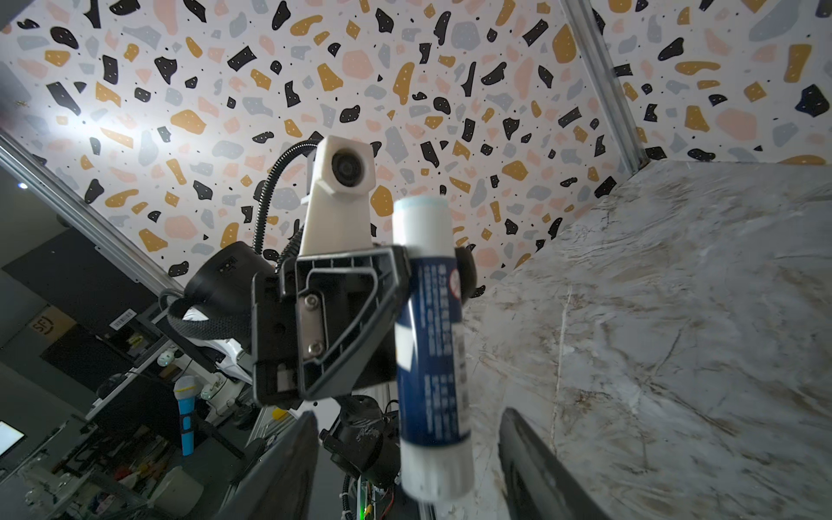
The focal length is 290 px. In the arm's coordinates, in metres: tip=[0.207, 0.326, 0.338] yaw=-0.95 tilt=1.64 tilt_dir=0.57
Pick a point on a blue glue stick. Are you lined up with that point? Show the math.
Blue glue stick: at (429, 350)
Where the gripper would land if lowered straight down: (408, 426)
Offset right in the picture: about 0.018 m
Offset up in the picture: about 0.009 m
Picture right, in the arm's axes = (cos(yaw), sin(yaw)) = (cos(-0.95), sin(-0.95)) = (0.582, -0.813)
Picture up, in the arm's axes = (-sin(yaw), cos(yaw)) = (0.813, 0.582)
Move = offset right * picture right + offset up * picture up = 0.018 * (0.582, -0.813) + 0.009 * (0.813, 0.582) = (0.018, -0.009) m
Goal = tip + move = (0.207, 0.326) + (0.018, -0.009) = (0.225, 0.317) m
Distance to move = sqrt(0.018^2 + (-0.009)^2) = 0.02012 m
Lined up (within 0.02 m)? 0.02012 >= 0.02, so no
